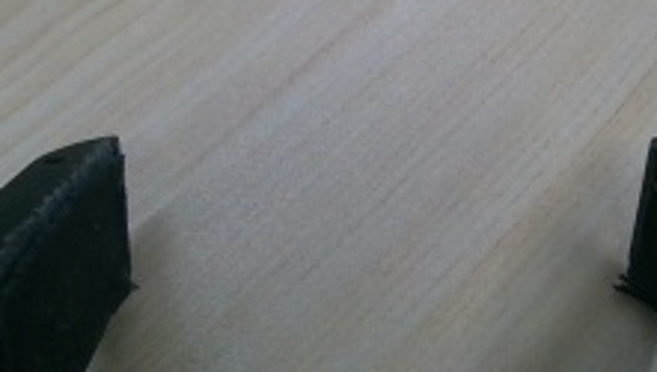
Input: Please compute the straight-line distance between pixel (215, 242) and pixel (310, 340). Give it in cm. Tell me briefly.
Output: The real-world distance between pixel (215, 242) and pixel (310, 340) is approximately 2.3cm.
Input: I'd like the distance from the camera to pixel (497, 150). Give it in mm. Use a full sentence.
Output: Seen from the camera, pixel (497, 150) lies at a depth of 117mm.
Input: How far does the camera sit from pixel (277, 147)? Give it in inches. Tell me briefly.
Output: The distance between the lens and pixel (277, 147) is 4.6in.
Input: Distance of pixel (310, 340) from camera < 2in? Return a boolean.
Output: False
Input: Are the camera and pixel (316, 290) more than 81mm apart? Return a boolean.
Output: True
